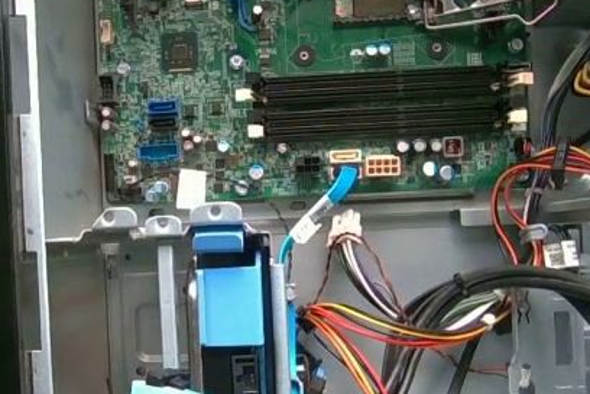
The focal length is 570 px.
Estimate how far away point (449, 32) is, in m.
0.33
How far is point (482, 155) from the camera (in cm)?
33.0
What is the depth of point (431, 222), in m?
0.34
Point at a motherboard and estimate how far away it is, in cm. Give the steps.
Location: (279, 49)
Edge pixels: (99, 45), (527, 39)
Span in the image = √((527 − 99)² + (45 − 39)²) = 428 px
Physical span ≈ 25.1 cm
Depth = focal length × physical span / span in the image = 570 × 25.1 / 428 = 33.4 cm
